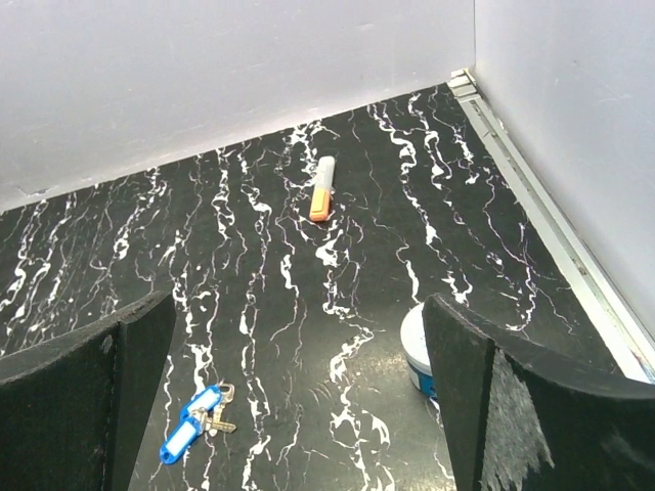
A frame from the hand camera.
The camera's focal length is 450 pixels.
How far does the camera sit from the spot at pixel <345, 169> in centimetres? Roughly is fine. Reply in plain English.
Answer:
64 centimetres from the camera.
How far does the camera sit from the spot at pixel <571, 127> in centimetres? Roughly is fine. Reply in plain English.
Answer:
47 centimetres from the camera.
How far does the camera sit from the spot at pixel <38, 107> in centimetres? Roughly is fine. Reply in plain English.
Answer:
68 centimetres from the camera.
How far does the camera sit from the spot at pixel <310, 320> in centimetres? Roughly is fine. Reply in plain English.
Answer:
49 centimetres from the camera.
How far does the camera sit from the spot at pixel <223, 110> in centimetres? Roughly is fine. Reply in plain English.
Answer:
73 centimetres from the camera.
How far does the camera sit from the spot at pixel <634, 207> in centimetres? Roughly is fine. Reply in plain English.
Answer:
40 centimetres from the camera.
